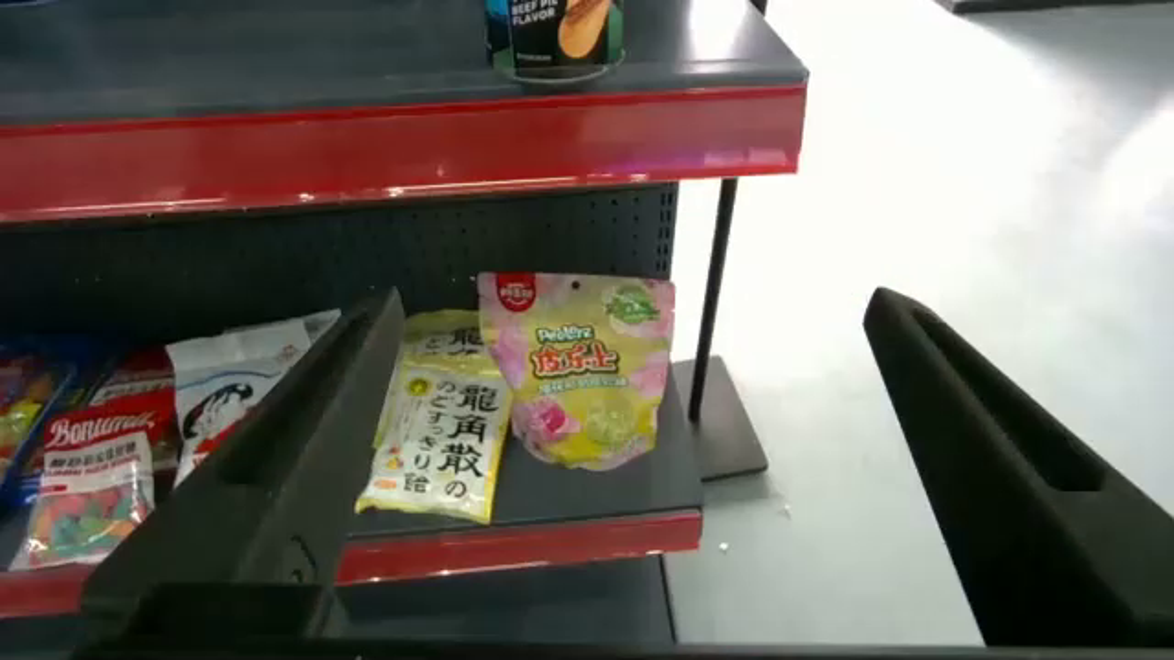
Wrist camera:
- Next: the red edge strip located at (360, 154) or the yellow packet located at (576, 329), which is closer to the camera? Reply in plain English.
- The red edge strip is closer.
- Find the true width of the yellow packet located at (576, 329). (in cm) Reply in plain English.
- Close to 15 centimetres.
- how far between the red edge strip located at (360, 154) and the yellow packet located at (576, 329)
(in cm) Reply in plain English.
- Close to 29 centimetres.
